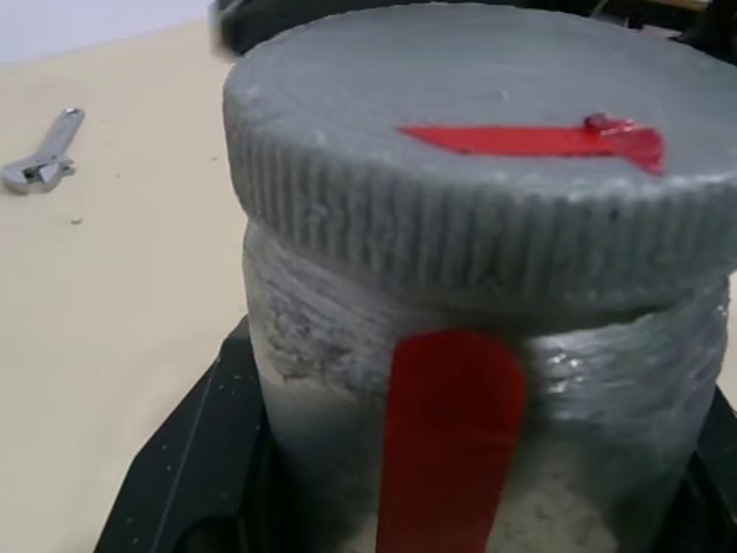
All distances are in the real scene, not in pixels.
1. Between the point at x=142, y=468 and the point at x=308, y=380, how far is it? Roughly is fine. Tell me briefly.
Best guess: 2 cm.
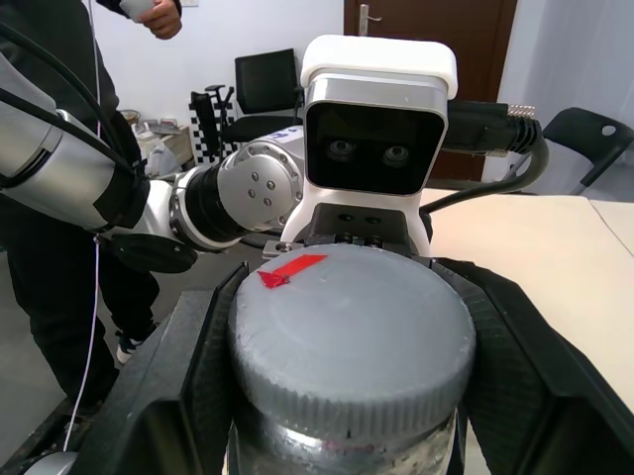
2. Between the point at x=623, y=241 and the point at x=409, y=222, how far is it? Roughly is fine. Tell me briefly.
Best guess: 51 cm.
